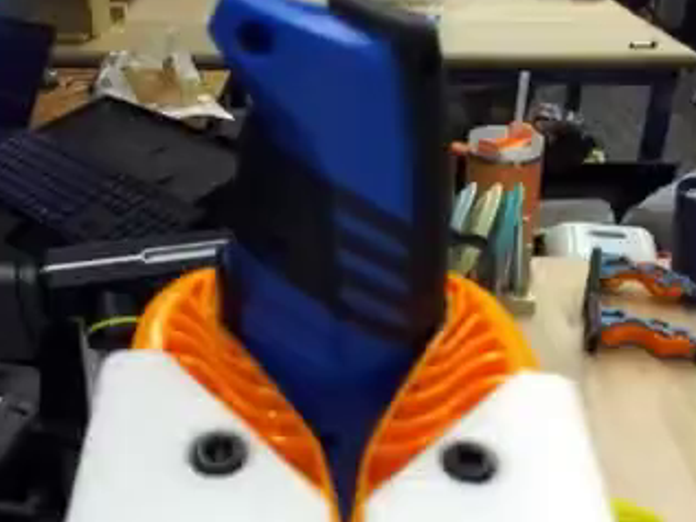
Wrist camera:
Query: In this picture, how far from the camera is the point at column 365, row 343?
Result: About 17.2 centimetres from the camera.
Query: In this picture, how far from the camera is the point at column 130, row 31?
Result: About 233.6 centimetres from the camera.
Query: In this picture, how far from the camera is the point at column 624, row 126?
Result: About 353.8 centimetres from the camera.
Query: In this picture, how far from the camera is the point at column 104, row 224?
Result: About 100.7 centimetres from the camera.
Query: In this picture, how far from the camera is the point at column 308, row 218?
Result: About 16.8 centimetres from the camera.
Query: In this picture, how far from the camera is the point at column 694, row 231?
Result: About 82.5 centimetres from the camera.
